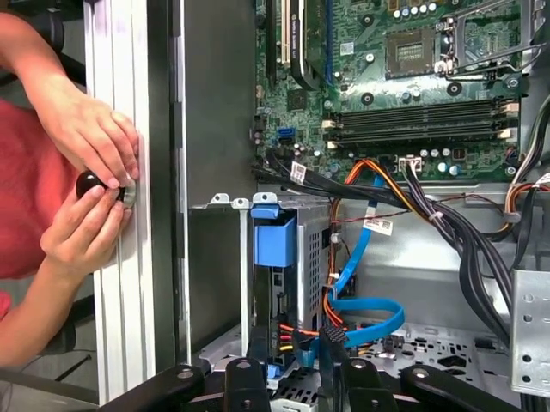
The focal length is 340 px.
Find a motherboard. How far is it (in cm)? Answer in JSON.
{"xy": [359, 79], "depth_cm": 33.1}
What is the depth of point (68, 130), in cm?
43.2
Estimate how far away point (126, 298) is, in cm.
49.6
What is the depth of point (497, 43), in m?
0.284
